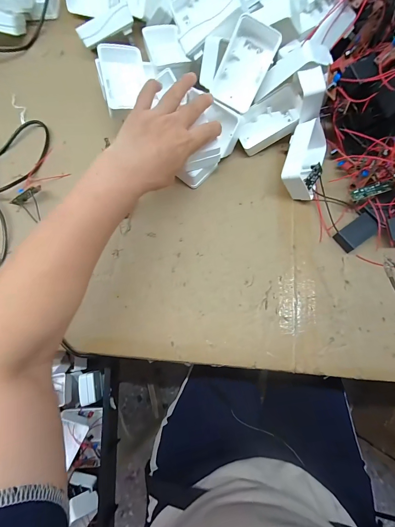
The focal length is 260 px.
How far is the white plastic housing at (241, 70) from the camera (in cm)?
32.6
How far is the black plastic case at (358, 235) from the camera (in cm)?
32.6
